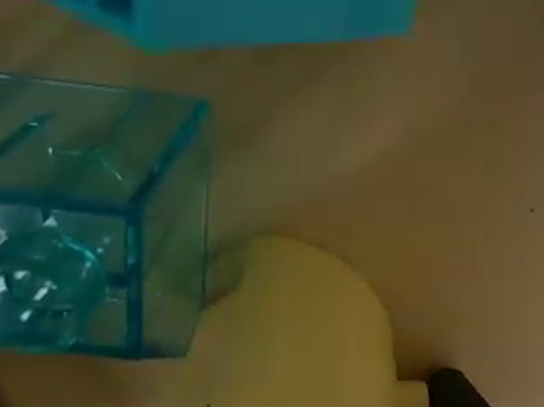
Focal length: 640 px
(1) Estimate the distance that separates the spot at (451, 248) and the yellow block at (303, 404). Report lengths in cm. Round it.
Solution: 3 cm
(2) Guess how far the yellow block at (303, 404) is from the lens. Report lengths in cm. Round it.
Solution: 6 cm
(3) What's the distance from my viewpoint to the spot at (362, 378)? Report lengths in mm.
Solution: 69 mm
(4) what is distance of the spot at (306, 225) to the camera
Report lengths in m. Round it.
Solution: 0.08 m
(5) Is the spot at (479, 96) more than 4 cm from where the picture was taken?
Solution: yep
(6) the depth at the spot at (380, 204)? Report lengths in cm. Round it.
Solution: 8 cm
